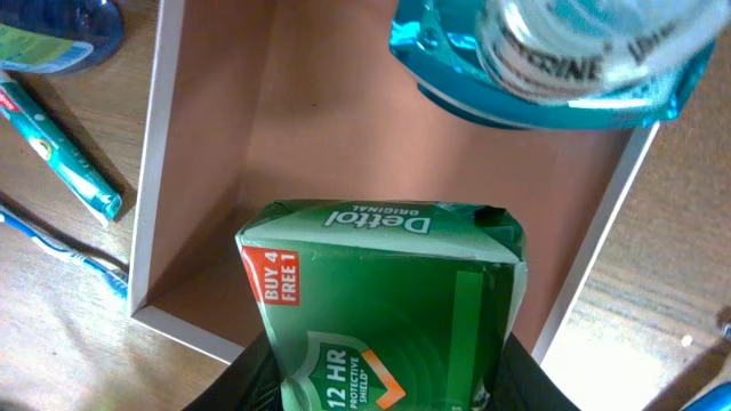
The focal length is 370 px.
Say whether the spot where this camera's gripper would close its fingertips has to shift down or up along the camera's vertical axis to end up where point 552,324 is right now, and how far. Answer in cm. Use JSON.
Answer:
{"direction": "down", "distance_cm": 4.1}

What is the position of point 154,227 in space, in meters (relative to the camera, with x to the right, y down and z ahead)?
(-0.104, 0.012, 0.185)

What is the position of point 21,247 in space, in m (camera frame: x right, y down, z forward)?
(-0.304, 0.038, 0.328)

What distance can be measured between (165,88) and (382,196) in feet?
0.45

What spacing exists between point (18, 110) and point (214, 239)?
7.25 inches

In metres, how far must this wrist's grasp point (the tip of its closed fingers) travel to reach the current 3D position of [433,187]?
0.15

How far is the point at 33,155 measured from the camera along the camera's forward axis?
0.30m

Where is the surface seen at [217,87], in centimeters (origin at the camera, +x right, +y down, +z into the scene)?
(-7.9, -6.4, 20.1)

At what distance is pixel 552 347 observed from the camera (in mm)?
236

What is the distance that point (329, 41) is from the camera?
0.755 feet

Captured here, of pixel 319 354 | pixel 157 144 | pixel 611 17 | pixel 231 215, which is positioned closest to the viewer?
pixel 611 17

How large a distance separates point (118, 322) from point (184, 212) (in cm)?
18.6

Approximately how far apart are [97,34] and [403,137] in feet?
0.71

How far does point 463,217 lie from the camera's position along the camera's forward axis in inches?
2.82

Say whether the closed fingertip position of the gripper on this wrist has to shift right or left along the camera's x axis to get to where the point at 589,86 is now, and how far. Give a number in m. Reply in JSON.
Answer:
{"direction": "right", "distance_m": 0.035}

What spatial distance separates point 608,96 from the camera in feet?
0.28

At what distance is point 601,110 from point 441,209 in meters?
0.05

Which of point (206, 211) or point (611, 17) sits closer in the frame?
point (611, 17)

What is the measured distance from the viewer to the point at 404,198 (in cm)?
23.9

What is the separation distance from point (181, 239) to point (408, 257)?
187 millimetres

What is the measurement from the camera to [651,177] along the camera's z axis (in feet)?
0.67

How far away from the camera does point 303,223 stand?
69mm

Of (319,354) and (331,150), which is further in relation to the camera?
(331,150)

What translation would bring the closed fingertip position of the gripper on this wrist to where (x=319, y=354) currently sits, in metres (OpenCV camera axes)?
(-0.008, -0.006, -0.024)

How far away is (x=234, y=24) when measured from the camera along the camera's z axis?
0.20 m

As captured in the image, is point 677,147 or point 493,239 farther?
point 677,147

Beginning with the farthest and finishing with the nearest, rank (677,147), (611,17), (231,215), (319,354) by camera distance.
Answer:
(231,215) → (677,147) → (319,354) → (611,17)
